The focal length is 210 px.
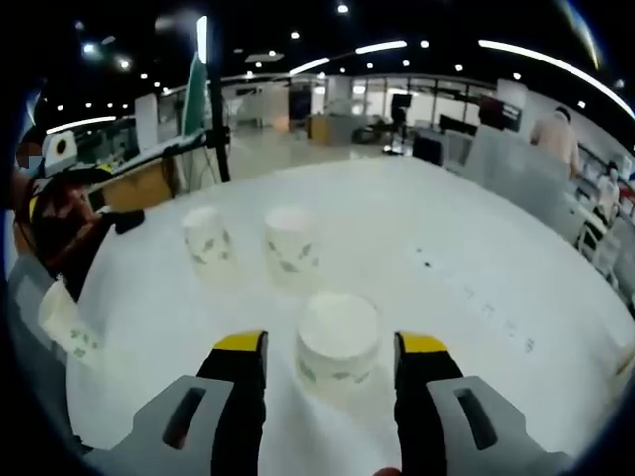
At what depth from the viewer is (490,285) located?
0.243m

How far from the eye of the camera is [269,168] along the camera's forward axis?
3.271 meters

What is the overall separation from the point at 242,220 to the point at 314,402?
12.59 inches

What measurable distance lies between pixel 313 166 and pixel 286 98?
5.716m

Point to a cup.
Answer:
(69, 324)

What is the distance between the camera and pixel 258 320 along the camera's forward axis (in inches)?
7.92

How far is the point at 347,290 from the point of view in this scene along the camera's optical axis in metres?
0.242

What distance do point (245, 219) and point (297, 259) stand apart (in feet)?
0.671

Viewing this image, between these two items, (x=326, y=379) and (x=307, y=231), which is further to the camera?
(x=307, y=231)

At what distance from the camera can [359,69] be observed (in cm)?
436.0

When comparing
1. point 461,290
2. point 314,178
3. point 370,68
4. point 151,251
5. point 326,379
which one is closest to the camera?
point 326,379

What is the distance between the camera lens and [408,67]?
3.884 meters

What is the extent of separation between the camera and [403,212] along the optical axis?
1.341 feet

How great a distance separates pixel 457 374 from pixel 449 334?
15.6 centimetres

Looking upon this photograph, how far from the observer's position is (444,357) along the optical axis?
74 mm

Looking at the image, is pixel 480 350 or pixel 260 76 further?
pixel 260 76

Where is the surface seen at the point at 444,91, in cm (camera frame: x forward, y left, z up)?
(376.2, -298.4, 384.0)

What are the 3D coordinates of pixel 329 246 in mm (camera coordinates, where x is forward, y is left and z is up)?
(310, -2, -8)
